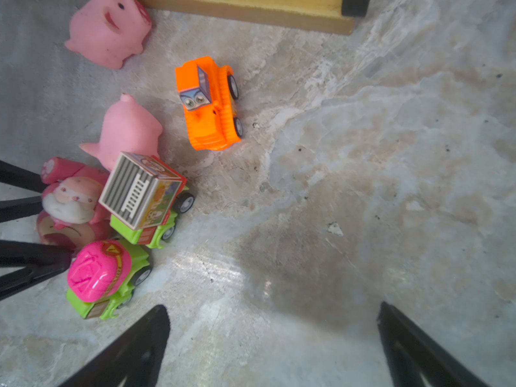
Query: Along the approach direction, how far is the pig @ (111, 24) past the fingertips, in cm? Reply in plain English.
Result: Close to 9.4 cm.
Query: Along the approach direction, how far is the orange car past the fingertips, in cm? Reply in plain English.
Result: Close to 6.1 cm.
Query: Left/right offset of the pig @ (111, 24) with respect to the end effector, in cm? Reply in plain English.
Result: Roughly 9.4 cm left.
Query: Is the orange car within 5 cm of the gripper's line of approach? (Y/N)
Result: N
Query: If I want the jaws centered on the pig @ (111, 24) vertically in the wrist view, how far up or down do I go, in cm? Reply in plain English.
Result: Should be 11.3 cm up.
